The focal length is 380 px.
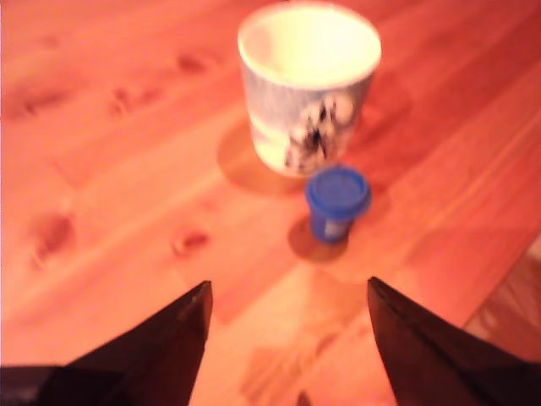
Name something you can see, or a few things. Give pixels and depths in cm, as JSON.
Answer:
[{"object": "coffee cup", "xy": [307, 86], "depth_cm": 20.1}, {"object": "small dark blue coffee capsule", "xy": [336, 203], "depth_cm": 20.4}]

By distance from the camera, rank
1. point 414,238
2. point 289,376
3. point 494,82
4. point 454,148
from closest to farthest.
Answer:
1. point 289,376
2. point 414,238
3. point 454,148
4. point 494,82

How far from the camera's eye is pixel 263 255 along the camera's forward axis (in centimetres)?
23.0

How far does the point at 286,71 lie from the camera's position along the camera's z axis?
0.905 ft

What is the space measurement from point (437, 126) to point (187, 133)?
0.637 feet

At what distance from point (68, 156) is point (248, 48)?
150mm

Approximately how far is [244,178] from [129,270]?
95mm

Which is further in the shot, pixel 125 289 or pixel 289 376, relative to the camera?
pixel 125 289

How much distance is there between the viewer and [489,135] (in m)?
0.29

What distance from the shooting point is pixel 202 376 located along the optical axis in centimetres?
19.0

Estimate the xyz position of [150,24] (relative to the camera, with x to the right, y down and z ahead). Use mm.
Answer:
(-122, -181, 380)

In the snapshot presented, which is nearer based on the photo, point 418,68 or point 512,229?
point 512,229

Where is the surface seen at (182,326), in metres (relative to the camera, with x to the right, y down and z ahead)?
(-0.023, 0.031, 0.099)

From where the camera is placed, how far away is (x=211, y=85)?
0.33 m

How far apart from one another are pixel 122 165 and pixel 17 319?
0.12 m

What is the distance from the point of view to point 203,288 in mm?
121

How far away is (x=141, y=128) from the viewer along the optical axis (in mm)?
293

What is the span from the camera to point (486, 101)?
0.32 m
